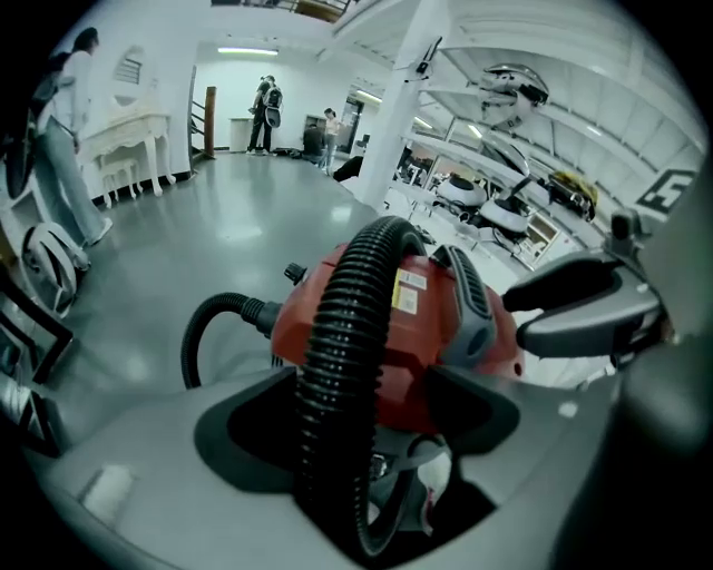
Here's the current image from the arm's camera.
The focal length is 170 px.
Prompt: Which is farther away in this picture, the spot at (273, 208) or the spot at (333, 199)?
Response: The spot at (333, 199)

Prompt: Estimate the camera's range to the spot at (283, 295).
Response: 63.0 cm

Prompt: distance the spot at (283, 295) and the spot at (333, 199)
Response: 125.6 cm

Prompt: What distance separates the spot at (492, 238) from the camera?
Response: 77.1 cm

Prompt: Taking depth into account, what's the distance between the spot at (441, 188) and the spot at (273, 208)?
Response: 120.9 cm

Prompt: depth from camera for the spot at (433, 298)
Response: 16.5 cm

